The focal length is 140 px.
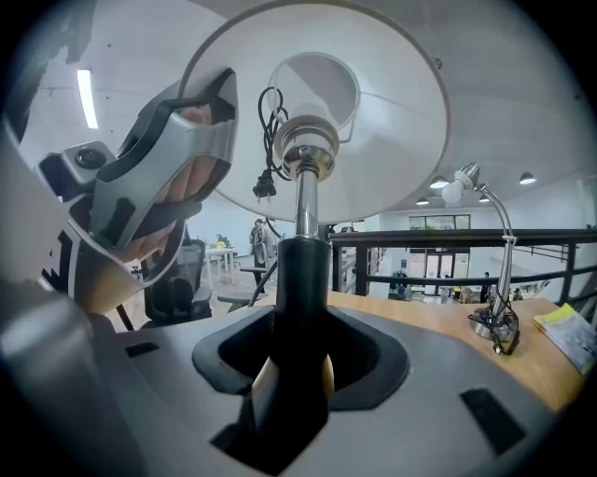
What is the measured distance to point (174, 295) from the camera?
2.503ft

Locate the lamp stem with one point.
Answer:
(301, 271)

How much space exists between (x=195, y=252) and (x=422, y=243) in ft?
4.520

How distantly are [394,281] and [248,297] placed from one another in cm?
72.5

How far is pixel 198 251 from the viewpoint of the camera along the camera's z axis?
2.971ft

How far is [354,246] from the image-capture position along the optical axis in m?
0.736

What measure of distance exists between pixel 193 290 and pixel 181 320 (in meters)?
0.252

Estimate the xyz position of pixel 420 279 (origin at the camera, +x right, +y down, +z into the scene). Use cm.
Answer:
(59.4, 20.8, 55.1)

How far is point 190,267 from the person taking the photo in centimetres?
85.4

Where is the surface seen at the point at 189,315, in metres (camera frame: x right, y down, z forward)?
(-0.782, 0.555, 0.777)

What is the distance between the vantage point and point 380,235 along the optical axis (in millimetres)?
654

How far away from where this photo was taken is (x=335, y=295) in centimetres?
57.1

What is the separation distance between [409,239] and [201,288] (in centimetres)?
112.2

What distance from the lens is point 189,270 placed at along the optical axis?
846 mm

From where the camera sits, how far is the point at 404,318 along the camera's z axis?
341 mm
